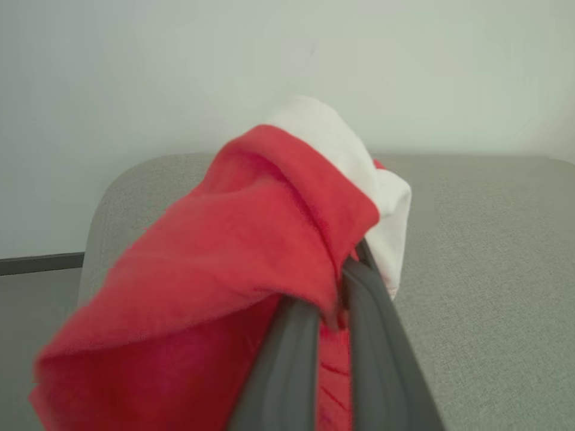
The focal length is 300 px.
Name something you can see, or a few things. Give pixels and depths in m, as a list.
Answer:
- seat (535, 270): 0.329 m

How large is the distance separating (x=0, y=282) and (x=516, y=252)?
0.825m

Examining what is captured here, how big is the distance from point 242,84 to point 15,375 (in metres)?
0.546

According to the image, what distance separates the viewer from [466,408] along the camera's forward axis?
21.9 cm

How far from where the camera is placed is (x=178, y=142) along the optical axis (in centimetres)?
43.8

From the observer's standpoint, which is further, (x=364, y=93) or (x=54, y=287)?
(x=54, y=287)

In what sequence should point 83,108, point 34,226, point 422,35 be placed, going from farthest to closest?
point 34,226 → point 83,108 → point 422,35

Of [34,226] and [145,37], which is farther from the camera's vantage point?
[34,226]

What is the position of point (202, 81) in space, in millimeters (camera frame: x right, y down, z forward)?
(-100, -159, 376)

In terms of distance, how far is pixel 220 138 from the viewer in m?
0.435

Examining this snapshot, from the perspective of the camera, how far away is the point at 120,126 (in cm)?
41.8

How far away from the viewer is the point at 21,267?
572mm

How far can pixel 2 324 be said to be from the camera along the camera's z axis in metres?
0.502

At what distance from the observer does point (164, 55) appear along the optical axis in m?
0.353

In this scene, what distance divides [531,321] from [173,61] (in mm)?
492

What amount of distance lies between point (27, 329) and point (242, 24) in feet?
1.873

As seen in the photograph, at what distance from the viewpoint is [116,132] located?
0.424m

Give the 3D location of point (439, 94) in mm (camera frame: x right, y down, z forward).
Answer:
(207, -166, 391)
